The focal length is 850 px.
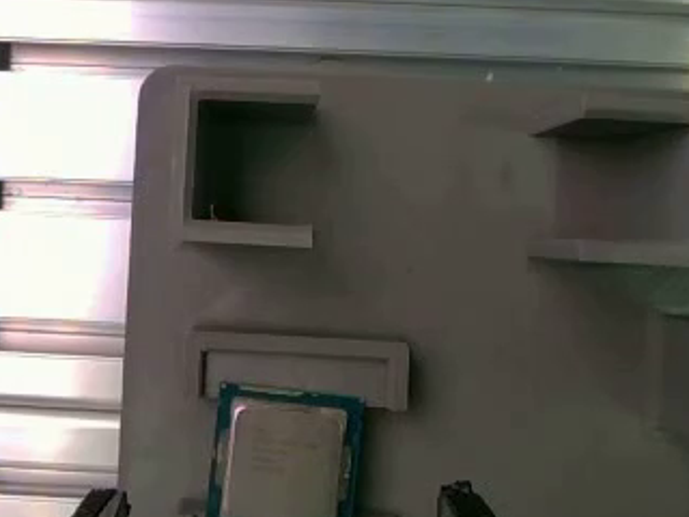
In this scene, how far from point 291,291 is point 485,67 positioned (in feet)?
0.275

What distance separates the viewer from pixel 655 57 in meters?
0.249

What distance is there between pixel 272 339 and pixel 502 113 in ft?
0.290

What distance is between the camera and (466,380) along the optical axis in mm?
240

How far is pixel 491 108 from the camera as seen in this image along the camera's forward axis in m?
0.238

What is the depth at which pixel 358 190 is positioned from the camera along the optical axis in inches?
9.26

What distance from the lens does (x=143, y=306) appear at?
0.231 metres

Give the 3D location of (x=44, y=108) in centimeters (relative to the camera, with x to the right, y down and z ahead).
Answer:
(-8.6, -4.3, 23.2)

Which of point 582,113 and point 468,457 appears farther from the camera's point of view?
point 468,457

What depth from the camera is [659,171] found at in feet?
0.730

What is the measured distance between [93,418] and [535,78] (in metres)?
0.158

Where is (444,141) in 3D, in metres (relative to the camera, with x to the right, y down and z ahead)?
(0.027, -0.033, 0.237)

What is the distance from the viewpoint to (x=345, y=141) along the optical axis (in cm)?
23.5

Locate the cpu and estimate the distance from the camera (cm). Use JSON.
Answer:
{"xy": [283, 459], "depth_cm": 22.2}

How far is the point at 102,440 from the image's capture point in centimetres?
23.8

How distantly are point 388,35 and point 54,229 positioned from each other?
0.110m
